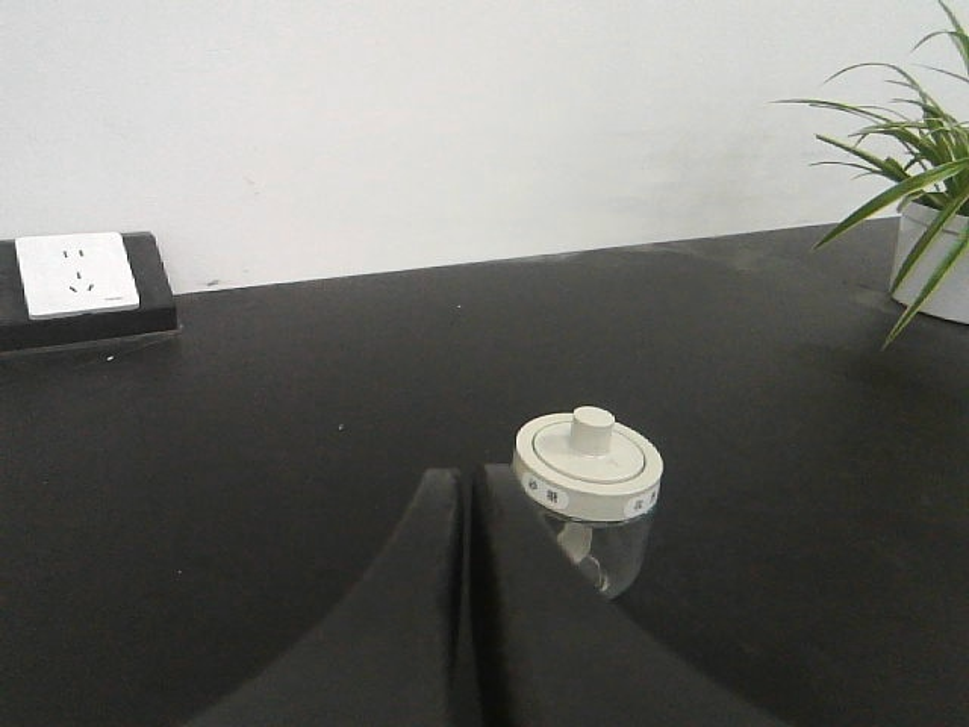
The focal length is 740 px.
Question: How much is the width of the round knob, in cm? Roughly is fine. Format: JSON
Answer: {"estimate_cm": 2}

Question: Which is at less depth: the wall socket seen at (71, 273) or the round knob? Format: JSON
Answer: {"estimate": "round knob"}

